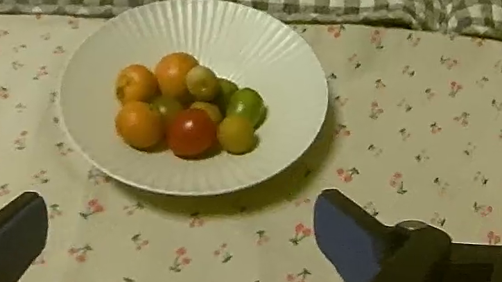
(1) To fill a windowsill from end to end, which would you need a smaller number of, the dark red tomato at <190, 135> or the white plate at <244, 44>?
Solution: the white plate
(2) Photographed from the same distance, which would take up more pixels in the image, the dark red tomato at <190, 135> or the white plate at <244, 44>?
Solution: the white plate
